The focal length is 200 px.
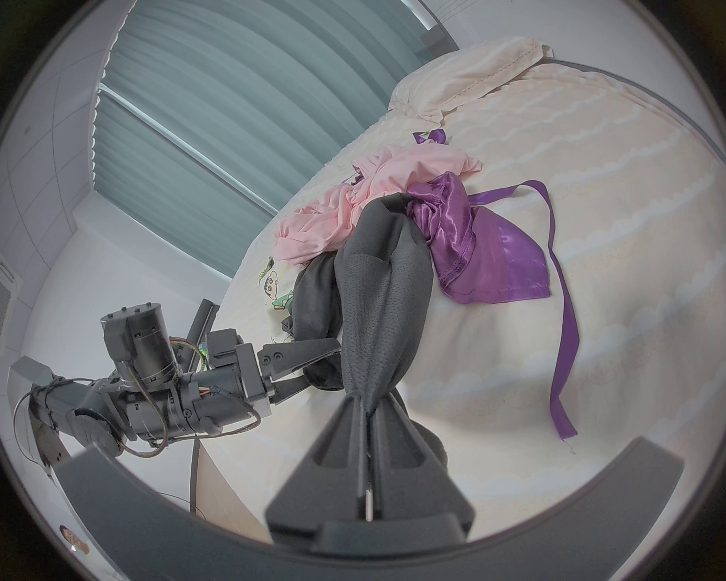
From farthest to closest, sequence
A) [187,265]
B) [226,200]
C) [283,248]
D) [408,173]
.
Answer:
[187,265]
[226,200]
[283,248]
[408,173]

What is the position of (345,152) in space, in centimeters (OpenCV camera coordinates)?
(-8.2, -67.5, 83.3)

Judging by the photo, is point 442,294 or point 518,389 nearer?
point 518,389

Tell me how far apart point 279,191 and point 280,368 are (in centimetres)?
179.7

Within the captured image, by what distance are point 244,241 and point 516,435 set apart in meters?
2.543

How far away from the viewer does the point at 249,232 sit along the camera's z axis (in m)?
1.928

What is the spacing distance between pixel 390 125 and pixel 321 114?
870mm

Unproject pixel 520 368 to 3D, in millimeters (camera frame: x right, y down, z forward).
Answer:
(111, 55, 109)

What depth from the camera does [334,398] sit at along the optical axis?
0.691ft

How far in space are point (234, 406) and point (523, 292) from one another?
25.6cm

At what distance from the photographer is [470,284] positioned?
162 mm

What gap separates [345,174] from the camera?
60.7 cm

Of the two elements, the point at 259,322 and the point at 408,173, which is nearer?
the point at 408,173

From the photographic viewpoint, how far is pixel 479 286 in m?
0.155

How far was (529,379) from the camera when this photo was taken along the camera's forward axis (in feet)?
0.333

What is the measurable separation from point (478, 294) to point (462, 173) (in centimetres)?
19.4

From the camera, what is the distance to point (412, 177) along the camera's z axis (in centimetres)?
21.6

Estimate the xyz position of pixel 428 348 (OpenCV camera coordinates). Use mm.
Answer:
(60, 52, 167)

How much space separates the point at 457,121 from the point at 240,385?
1.831ft

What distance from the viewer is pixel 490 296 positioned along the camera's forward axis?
14.6cm

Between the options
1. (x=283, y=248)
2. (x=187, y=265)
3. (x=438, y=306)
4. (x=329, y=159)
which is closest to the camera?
(x=438, y=306)

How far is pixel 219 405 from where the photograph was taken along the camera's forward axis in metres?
0.130
